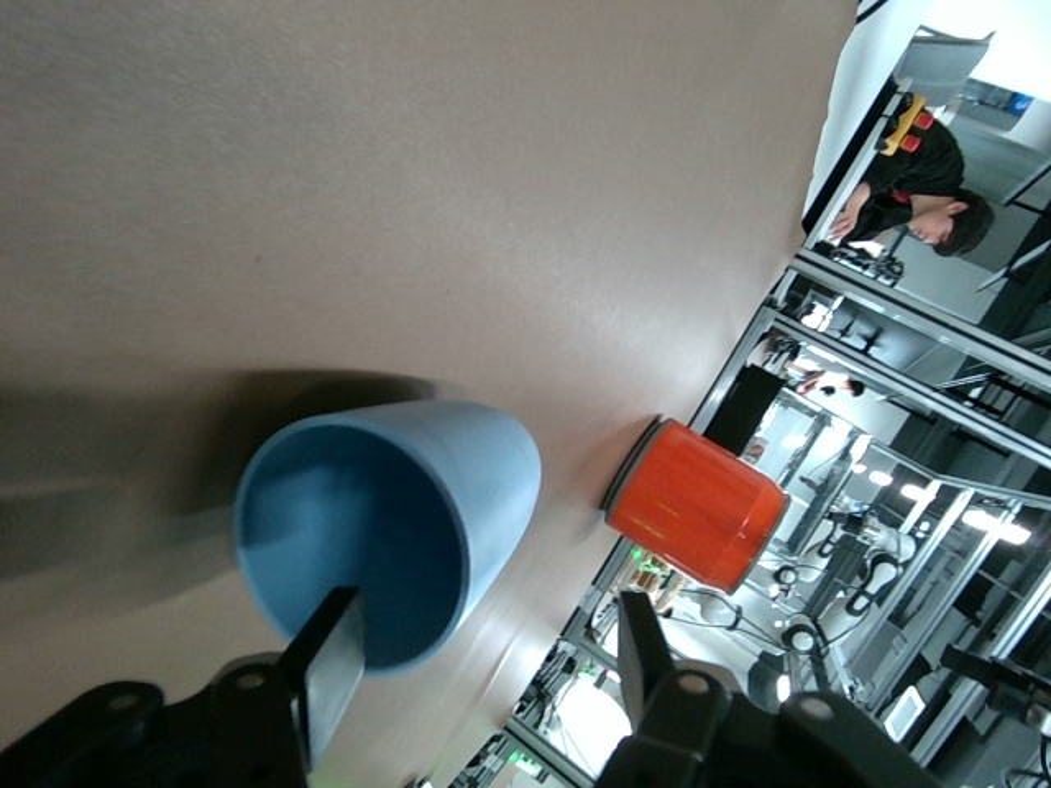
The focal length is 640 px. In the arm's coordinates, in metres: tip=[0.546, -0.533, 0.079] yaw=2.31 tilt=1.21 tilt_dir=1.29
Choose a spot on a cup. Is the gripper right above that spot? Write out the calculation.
Cup: at (413, 526)
Spot straight below the gripper: (284, 485)
Offset right in the picture: about 0.020 m
Offset up in the picture: about -0.042 m
Picture right, in the arm's axes = (cos(yaw), sin(yaw)) = (cos(2.31), sin(2.31)) = (-0.674, 0.739)
Picture up, in the arm's axes = (-sin(yaw), cos(yaw)) = (-0.739, -0.674)
Move = offset right * picture right + offset up * picture up = 0.020 * (-0.674, 0.739) + (-0.042) * (-0.739, -0.674) = (0.018, 0.043) m
Target = tip + move = (0.546, -0.533) + (0.018, 0.043) = (0.564, -0.490) m
Length of the move = sqrt(0.018^2 + 0.043^2) = 0.047 m
Lined up (within 0.02 m)? 0.047 >= 0.02, so no
